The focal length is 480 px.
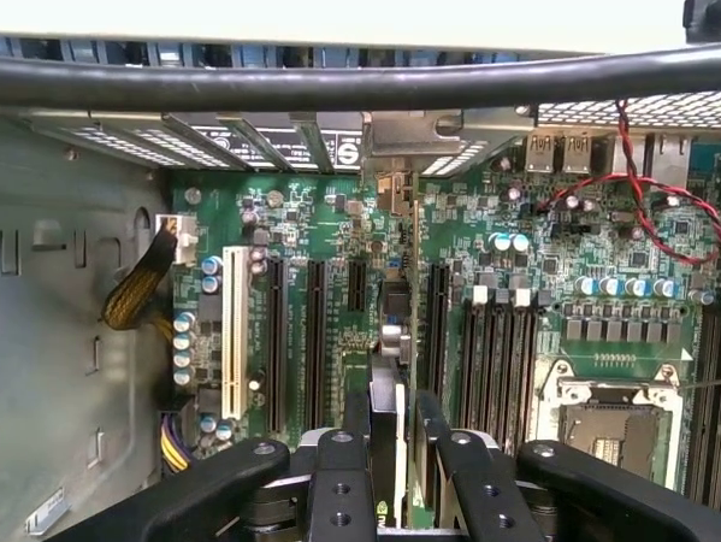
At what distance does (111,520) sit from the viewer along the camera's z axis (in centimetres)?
7.6

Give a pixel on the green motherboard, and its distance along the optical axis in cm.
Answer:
(547, 288), 24.4 cm

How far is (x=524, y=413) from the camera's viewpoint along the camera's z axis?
244 millimetres

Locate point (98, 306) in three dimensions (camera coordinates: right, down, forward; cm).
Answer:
(-10.6, 1.4, 18.9)

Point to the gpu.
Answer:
(394,336)

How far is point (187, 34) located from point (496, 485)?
10.2 cm

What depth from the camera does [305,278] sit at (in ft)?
0.797

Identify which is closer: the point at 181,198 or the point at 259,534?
the point at 259,534

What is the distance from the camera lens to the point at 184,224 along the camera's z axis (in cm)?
22.5

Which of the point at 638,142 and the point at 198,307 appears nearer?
the point at 638,142

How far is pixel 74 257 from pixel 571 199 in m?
0.215

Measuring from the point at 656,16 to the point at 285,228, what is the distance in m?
0.181

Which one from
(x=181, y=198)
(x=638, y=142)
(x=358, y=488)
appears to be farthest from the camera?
(x=181, y=198)

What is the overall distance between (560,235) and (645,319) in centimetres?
6.4

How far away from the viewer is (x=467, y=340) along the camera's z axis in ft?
0.790

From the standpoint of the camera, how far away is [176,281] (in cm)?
24.2

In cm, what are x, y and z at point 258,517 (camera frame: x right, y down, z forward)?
(-2.1, 5.1, 9.5)

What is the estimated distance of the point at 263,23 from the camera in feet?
0.284

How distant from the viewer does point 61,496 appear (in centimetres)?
16.7
